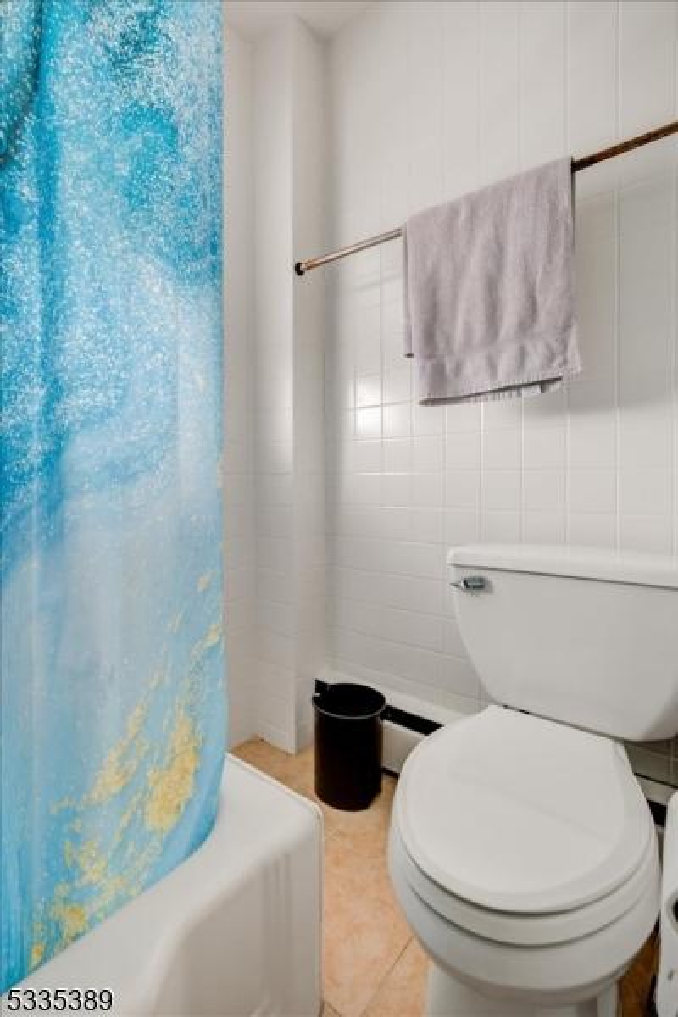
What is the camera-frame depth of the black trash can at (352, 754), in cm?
135.0
